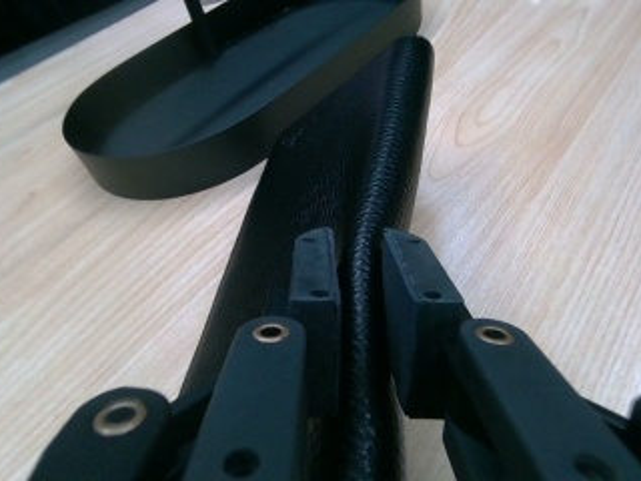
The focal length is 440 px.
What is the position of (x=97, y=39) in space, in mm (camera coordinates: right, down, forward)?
(-250, -225, 479)

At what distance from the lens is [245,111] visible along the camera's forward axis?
300mm

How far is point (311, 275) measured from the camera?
0.282 ft

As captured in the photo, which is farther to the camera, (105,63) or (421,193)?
(105,63)

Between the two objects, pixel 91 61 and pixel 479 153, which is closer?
pixel 479 153

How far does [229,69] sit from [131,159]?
0.510 feet

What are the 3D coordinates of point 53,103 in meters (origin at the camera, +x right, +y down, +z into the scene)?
(-0.238, -0.122, 0.380)

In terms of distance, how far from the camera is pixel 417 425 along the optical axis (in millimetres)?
134

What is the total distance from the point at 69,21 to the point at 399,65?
1737 mm

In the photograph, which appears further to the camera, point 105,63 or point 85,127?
point 105,63

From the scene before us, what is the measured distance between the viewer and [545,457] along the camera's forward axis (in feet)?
0.155

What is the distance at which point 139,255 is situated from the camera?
0.726 ft

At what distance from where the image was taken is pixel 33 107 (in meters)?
0.382

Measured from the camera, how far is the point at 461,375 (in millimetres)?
69

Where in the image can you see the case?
(341,169)

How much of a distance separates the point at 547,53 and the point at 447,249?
0.177m

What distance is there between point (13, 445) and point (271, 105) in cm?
19.5

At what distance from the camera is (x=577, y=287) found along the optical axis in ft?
0.535
